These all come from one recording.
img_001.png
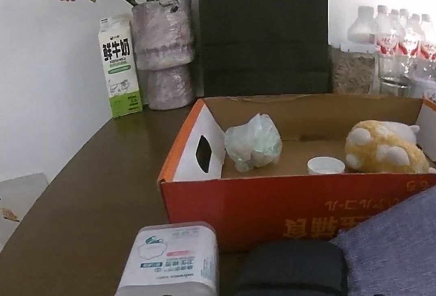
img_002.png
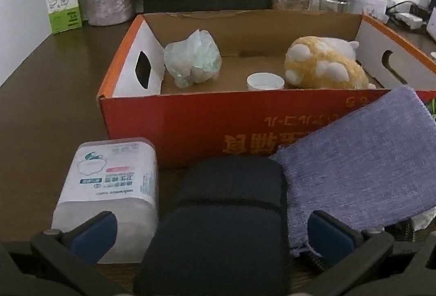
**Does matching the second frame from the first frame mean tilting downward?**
yes

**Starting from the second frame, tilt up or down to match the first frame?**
up

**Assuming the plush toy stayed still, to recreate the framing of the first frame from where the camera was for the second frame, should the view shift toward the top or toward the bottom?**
toward the top

